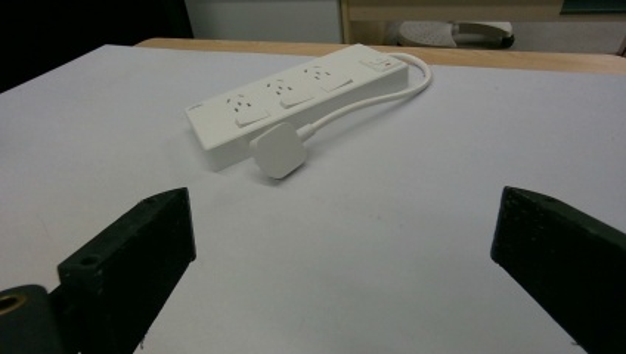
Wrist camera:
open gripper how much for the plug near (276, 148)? 3.9 cm
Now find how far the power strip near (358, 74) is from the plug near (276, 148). 13.1 cm
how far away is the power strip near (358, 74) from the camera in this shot 31.8 cm
